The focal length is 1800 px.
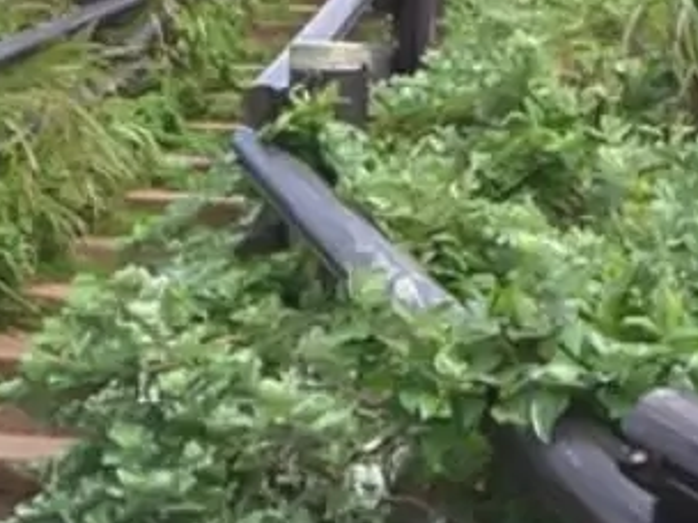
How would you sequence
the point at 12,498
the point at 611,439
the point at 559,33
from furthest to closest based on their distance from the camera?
the point at 559,33 → the point at 12,498 → the point at 611,439

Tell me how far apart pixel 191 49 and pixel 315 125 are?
14.8 feet

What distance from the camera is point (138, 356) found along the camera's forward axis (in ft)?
9.95

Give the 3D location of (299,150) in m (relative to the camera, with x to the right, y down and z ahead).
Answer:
(-0.09, -0.21, 3.31)

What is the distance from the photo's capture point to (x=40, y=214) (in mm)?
5236

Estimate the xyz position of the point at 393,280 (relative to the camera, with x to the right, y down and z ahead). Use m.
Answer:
(0.05, 0.02, 2.10)

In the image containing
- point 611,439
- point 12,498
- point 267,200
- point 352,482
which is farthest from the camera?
point 12,498

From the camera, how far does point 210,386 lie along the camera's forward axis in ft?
8.62

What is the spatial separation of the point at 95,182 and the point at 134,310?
2.68 m

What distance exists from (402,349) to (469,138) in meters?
1.83

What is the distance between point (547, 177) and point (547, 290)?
1.55 m

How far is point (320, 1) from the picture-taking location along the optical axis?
32.4 ft

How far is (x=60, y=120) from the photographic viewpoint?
5.75m

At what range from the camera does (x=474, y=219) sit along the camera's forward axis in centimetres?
277

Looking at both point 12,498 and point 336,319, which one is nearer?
point 336,319

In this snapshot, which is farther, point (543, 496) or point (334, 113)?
point (334, 113)

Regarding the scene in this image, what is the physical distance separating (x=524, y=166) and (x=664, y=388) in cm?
182

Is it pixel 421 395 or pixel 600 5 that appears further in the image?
pixel 600 5

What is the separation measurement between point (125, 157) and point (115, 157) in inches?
3.6

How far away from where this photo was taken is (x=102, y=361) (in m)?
3.14

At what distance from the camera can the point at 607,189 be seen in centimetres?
297

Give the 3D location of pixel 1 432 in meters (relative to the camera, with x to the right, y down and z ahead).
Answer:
(-0.78, 0.38, 4.09)

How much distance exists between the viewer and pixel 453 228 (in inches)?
109
